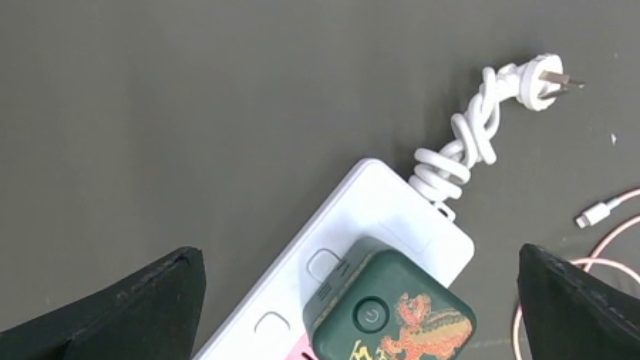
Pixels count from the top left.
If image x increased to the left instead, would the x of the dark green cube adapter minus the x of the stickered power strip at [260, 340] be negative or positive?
negative

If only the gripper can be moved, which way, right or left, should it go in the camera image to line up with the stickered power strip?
left

